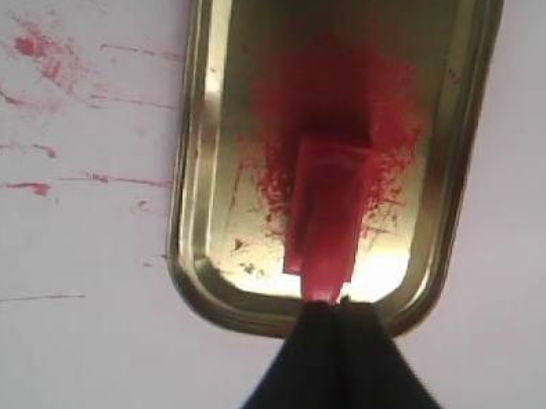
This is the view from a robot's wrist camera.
The side-to-side move that centers the gripper on the stamp at [329, 214] is 0.1 cm to the left.
The axial distance from the jaws to the stamp at [329, 214] is 7.4 cm.
